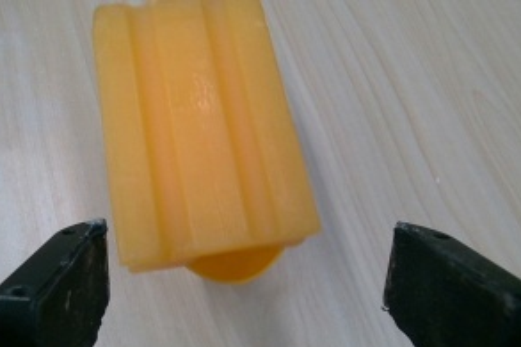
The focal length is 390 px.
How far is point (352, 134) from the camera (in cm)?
24.2
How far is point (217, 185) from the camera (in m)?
0.136
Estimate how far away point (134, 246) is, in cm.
12.9
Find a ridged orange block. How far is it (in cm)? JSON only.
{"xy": [214, 200], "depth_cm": 13.5}
